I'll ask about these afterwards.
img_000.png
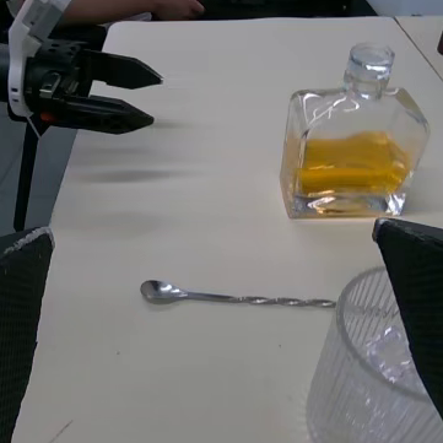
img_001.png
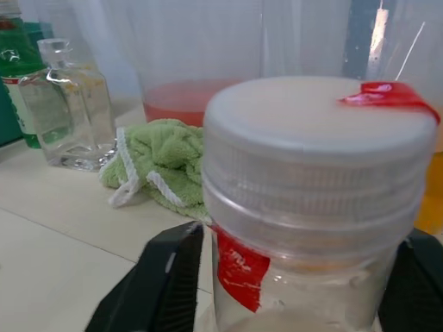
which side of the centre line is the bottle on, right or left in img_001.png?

Left.

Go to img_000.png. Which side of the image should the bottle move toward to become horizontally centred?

Left.

